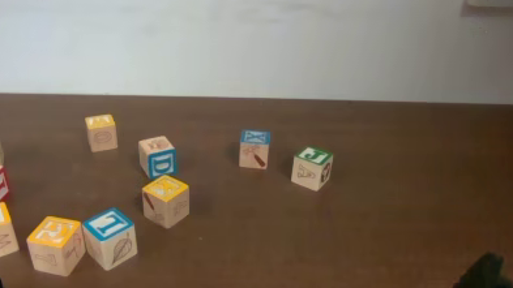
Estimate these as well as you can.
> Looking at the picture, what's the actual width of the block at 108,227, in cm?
About 4.2cm, judging by the image.
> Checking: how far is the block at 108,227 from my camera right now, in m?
Roughly 0.331m from the viewpoint.
